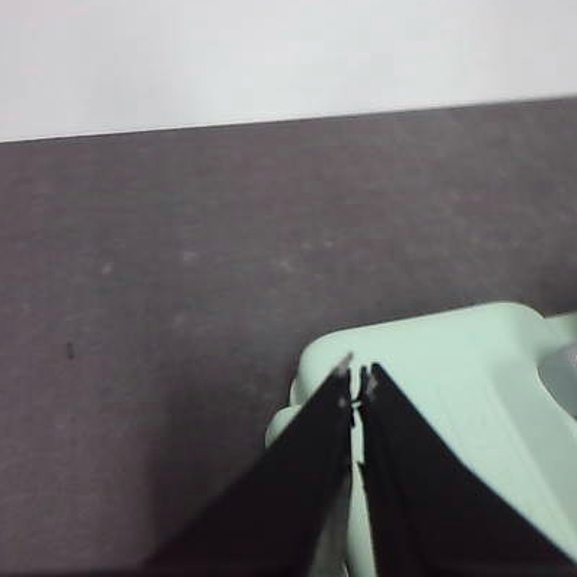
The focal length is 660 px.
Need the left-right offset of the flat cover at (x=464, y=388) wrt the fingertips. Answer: right by 5.9 cm
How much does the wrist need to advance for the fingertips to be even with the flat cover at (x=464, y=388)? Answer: 21.4 cm
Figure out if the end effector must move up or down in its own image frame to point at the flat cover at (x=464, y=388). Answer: down
